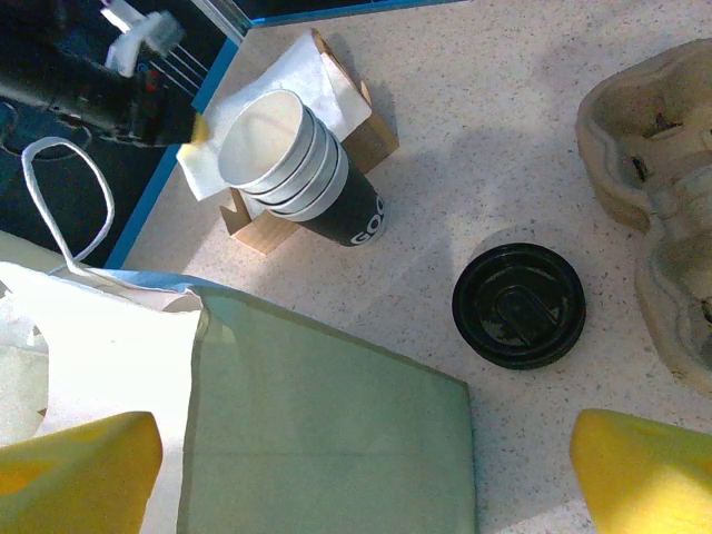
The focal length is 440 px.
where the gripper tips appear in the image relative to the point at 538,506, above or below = above
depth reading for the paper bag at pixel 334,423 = 18.3 cm
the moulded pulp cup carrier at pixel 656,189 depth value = 25.4 cm
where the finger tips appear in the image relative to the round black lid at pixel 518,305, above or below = below
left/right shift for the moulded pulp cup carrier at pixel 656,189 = right by 17.4 cm
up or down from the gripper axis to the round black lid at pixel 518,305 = down
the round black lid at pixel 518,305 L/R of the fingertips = right
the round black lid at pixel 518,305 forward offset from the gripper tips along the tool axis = 21.1 cm
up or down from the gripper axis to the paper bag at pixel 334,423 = down
